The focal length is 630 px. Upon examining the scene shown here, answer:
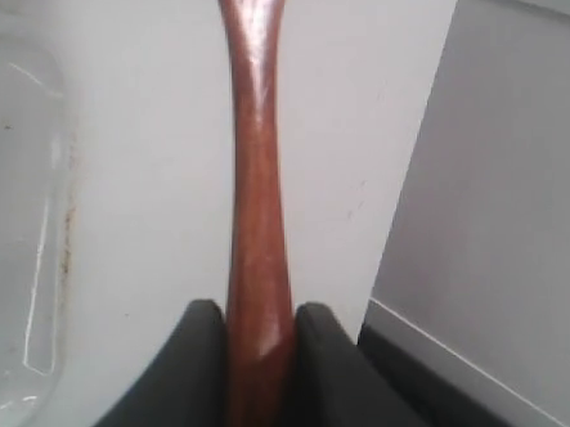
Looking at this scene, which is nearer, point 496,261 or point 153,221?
point 153,221

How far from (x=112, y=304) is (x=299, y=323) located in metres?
0.241

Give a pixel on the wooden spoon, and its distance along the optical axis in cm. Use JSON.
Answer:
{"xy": [257, 180], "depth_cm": 10.8}

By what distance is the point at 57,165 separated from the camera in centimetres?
26.9

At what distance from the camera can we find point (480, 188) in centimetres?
101.5

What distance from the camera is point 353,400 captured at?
8.3 centimetres

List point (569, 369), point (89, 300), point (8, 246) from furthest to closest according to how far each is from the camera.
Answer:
point (569, 369) > point (89, 300) > point (8, 246)

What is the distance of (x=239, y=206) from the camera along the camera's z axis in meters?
0.109

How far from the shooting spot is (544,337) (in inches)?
39.35

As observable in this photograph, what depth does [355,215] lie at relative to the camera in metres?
0.500

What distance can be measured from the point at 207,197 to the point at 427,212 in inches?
31.25

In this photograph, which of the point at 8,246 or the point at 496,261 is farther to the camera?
the point at 496,261

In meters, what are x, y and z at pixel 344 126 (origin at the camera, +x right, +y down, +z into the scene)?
(0.041, -0.060, 0.437)

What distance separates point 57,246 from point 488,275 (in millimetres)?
873

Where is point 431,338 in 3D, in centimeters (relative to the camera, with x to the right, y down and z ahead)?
(26.1, 22.4, 115.0)

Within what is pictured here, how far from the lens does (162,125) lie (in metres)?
0.308

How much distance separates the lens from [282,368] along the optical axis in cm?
10.5

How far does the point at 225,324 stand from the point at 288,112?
0.933ft
